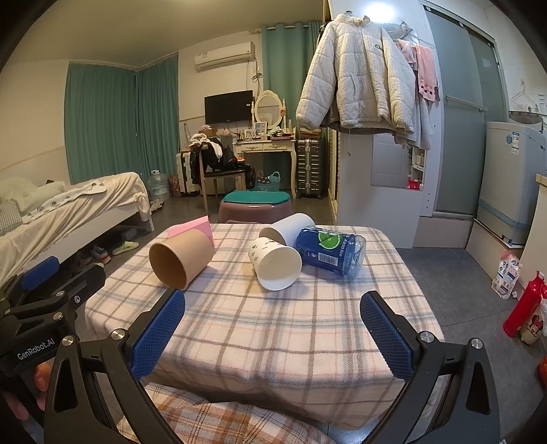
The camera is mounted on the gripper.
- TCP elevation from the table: 5.2in
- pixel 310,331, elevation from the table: 0.0in
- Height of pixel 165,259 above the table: 1.4in
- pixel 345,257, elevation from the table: 1.8in
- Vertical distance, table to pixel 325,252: 1.8in
